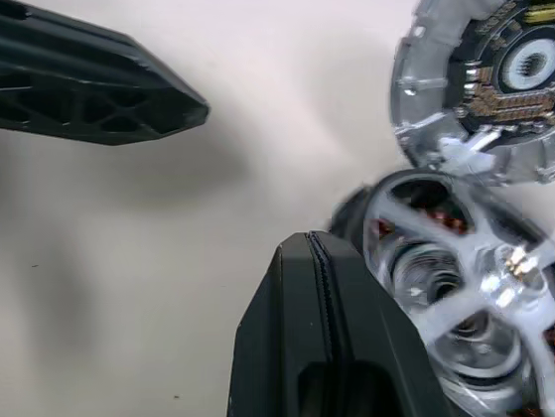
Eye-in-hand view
camera-to-point (10, 85) distance	91 mm.
depth at the lid @ (492, 73)	129 mm.
measured distance point (51, 31) to the lid @ (492, 73)	132 mm.
point (10, 85) to point (79, 295) dist	67 mm.
point (518, 20) distance from lens	118 mm.
point (435, 320) z-depth	109 mm.
est. distance point (518, 20) to point (252, 352)	124 mm.
sensor-to-point (388, 302) distance	69 mm.
